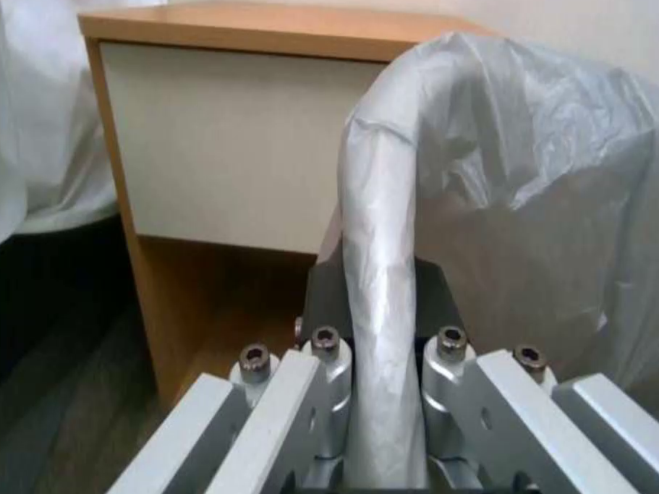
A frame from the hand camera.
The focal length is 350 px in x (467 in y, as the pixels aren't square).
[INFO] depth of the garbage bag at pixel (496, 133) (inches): 4.3
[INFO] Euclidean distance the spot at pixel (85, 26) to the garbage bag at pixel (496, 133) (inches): 13.4
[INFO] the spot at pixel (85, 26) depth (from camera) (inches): 11.8
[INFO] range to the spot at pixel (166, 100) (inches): 12.7
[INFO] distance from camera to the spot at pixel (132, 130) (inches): 13.4
